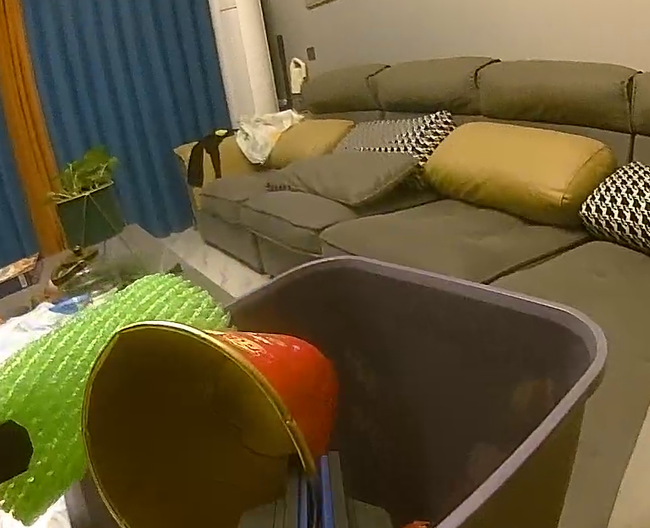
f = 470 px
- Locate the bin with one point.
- (567, 422)
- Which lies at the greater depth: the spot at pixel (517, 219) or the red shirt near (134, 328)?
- Red shirt not visible.
